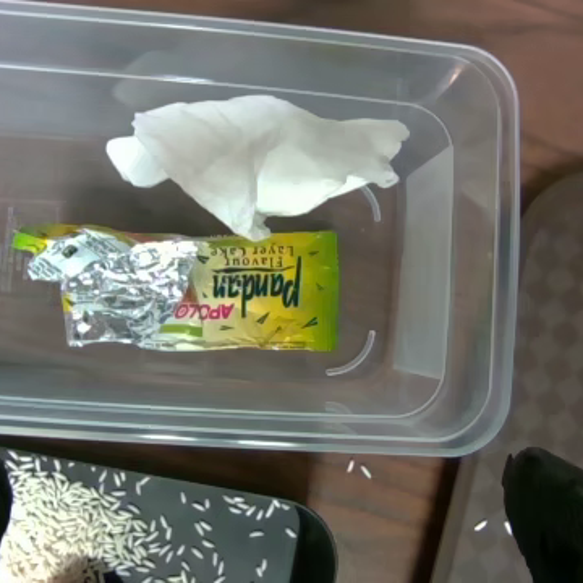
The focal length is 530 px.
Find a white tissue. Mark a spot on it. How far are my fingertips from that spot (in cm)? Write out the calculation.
Where the fingertips would meet: pixel (253, 479), depth: about 9.5 cm
White tissue: pixel (263, 159), depth: about 20.4 cm
Forward = object depth - fingertip depth = 20.4 - 9.5 = 10.9 cm
Right of the fingertips: about 0.3 cm
Down from the fingertips: about -8.5 cm
Distance = sqrt(forward^2 + right^2 + down^2) = sqrt(10.9^2 + 0.3^2 + (-8.5)^2) = 13.8 cm
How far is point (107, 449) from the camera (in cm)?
25.0
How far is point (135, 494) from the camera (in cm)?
24.7
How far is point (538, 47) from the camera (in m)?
0.28
